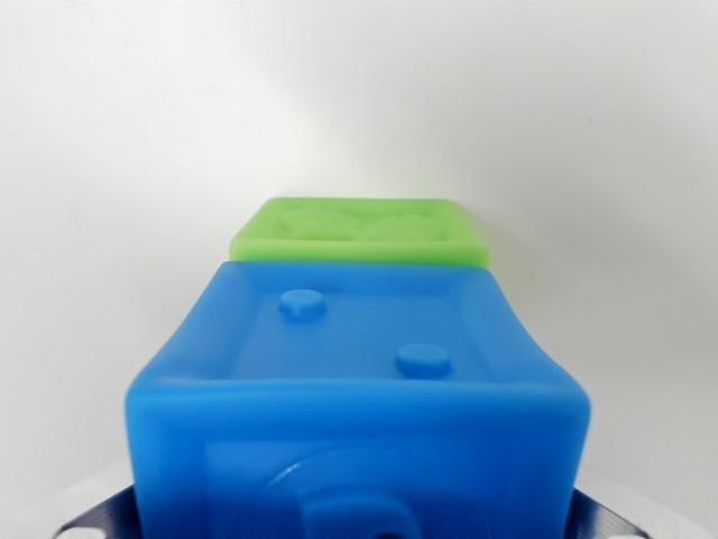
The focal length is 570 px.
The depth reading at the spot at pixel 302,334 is 3.3 inches.
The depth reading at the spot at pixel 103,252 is 6.6 inches.
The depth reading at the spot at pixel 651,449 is 7.3 inches.
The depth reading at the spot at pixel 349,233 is 4.9 inches.
